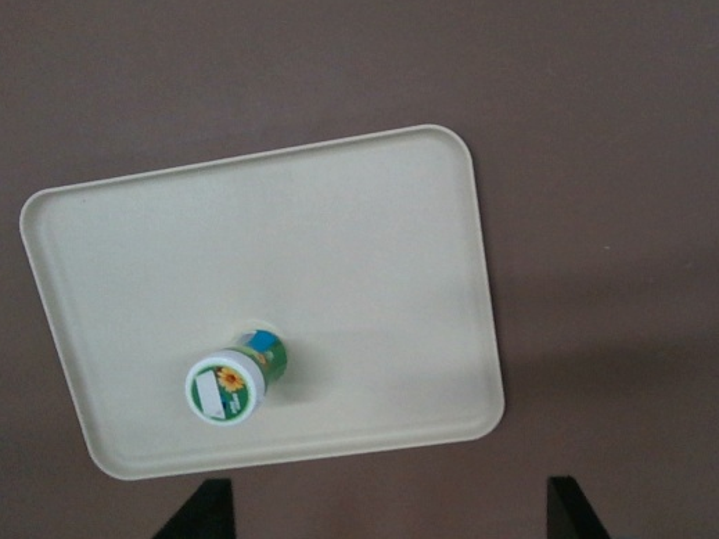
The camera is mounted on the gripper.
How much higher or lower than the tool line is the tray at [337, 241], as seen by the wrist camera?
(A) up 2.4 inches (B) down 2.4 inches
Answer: (A) up 2.4 inches
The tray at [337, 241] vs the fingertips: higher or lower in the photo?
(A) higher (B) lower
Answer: (A) higher
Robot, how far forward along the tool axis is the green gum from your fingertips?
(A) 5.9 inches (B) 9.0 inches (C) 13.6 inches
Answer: (B) 9.0 inches
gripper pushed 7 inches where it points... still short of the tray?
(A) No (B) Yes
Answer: (B) Yes
